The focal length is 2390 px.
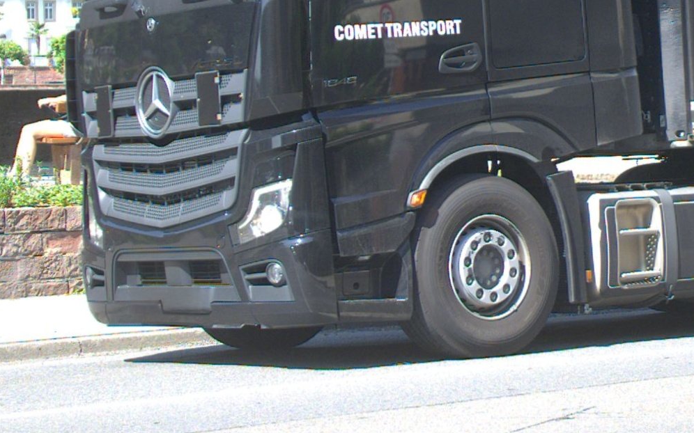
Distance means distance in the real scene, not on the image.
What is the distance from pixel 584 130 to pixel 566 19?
65 centimetres

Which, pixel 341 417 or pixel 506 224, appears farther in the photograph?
pixel 506 224

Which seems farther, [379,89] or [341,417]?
[379,89]

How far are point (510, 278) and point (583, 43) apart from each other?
146cm

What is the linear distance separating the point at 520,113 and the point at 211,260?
206 centimetres

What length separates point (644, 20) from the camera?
14.2 m

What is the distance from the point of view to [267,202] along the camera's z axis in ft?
44.3

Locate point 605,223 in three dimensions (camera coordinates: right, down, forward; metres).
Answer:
(1.52, 0.05, 13.96)

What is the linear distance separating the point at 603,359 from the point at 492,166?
124 centimetres

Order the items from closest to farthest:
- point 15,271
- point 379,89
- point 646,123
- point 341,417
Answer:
point 341,417
point 379,89
point 646,123
point 15,271

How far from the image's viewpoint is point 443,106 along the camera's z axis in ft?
43.4

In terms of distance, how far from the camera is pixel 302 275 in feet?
43.8

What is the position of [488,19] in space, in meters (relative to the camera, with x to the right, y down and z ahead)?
(0.81, -1.12, 13.57)

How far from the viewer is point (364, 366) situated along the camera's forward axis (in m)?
13.3

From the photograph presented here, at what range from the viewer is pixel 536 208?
13.5 metres

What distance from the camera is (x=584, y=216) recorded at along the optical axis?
13791mm

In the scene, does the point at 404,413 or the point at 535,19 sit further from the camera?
the point at 535,19

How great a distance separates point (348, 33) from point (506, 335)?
1.95m

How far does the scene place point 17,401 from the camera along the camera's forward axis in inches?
478

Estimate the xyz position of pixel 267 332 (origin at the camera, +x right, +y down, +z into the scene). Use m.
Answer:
(-0.51, 0.74, 15.41)

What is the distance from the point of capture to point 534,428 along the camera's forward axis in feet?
34.7

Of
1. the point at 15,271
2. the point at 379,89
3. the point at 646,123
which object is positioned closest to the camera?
the point at 379,89

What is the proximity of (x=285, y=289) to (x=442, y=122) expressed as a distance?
1.29 meters
